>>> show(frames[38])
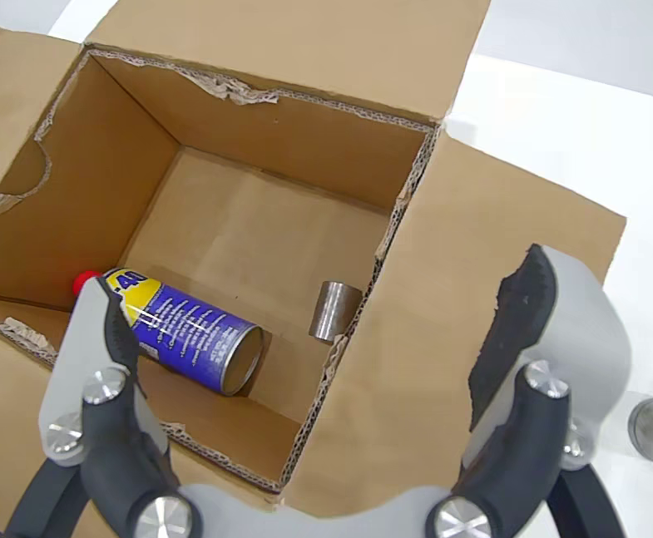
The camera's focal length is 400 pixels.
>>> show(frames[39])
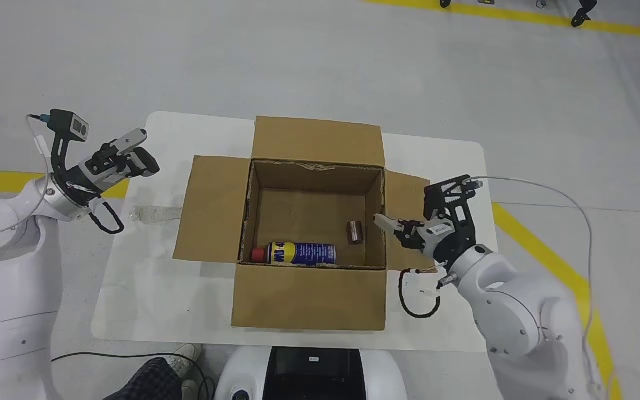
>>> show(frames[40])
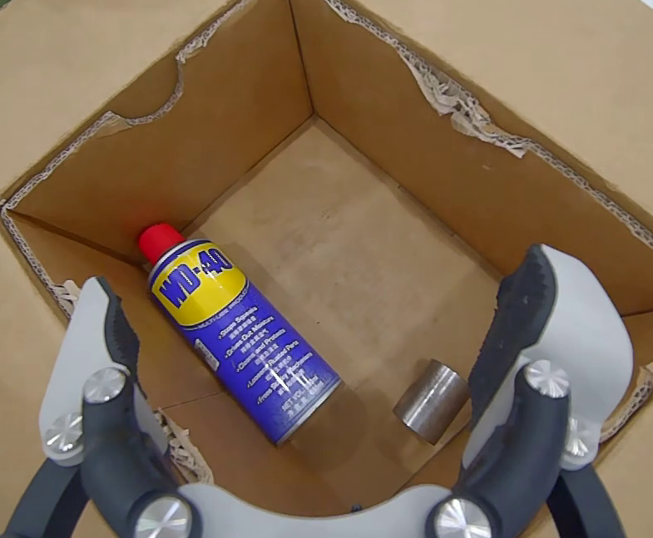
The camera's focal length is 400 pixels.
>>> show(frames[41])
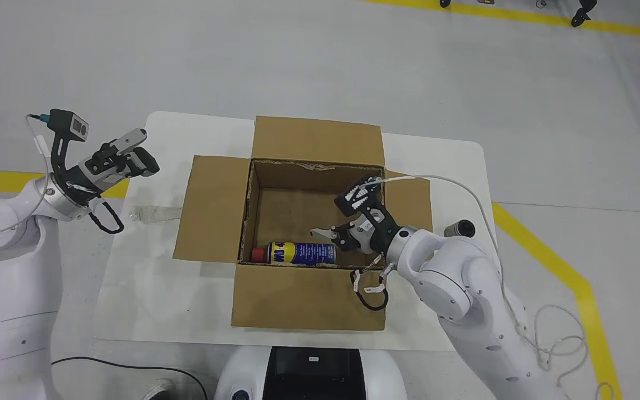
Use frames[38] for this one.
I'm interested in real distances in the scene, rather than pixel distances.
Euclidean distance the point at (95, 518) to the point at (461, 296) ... 0.248 m.
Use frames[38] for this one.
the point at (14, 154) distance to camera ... 0.306 m.
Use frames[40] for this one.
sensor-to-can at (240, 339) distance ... 0.275 m.
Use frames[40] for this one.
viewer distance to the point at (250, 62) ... 0.270 m.
